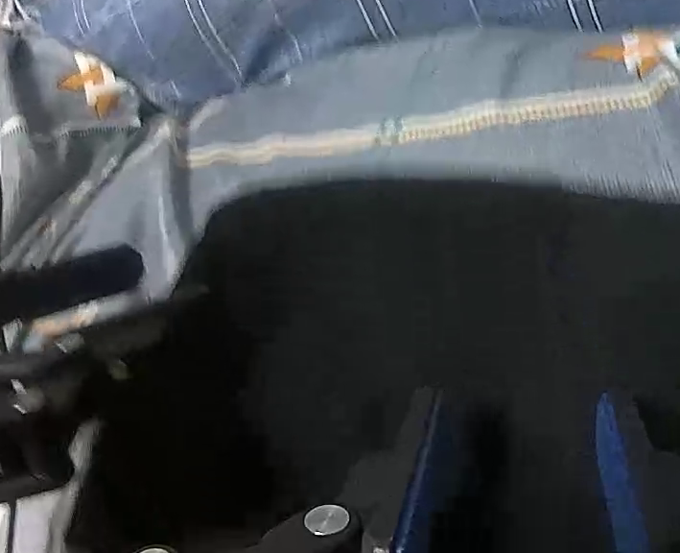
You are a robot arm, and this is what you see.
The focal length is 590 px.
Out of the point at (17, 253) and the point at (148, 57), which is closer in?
the point at (17, 253)
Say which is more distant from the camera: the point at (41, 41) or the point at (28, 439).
the point at (41, 41)
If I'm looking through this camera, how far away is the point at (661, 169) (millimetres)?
216 mm
